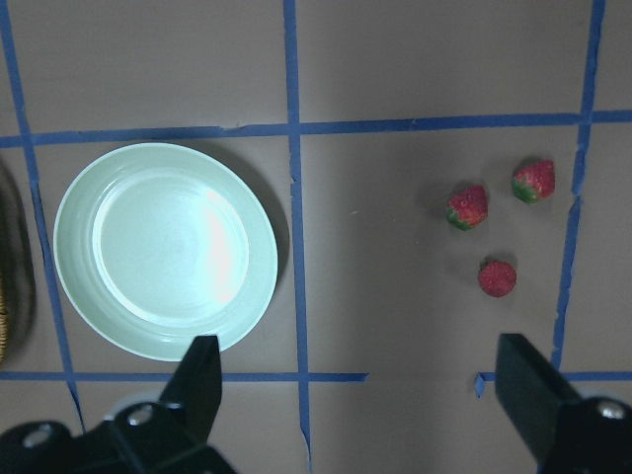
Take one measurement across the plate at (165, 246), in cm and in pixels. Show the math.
Actual size ≈ 19.6 cm
Edges: (59, 274), (271, 226)
Size in the image = √((271 − 59)² + (274 − 226)²) = 217 px
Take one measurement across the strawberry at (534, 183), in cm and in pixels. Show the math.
Actual size ≈ 3.0 cm
Edges: (528, 165), (541, 200)
Size in the image = √((541 − 528)² + (200 − 165)²) = 37 px
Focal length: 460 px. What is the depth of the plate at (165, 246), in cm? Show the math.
Distance from the camera = focal length × actual size / size in the image = 460 × 19.6 / 217 = 41.5 cm
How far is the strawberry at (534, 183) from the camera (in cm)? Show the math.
Distance from the camera = focal length × actual size / size in the image = 460 × 3.0 / 37 = 37.3 cm
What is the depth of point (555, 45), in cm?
36.1
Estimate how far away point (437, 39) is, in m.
0.365
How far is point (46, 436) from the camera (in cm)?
9.2
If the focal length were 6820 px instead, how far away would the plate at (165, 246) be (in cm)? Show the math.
Distance from the camera = focal length × actual size / size in the image = 6820 × 19.6 / 217 = 616.0 cm
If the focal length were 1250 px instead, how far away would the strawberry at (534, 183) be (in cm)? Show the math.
Distance from the camera = focal length × actual size / size in the image = 1250 × 3.0 / 37 = 101.4 cm
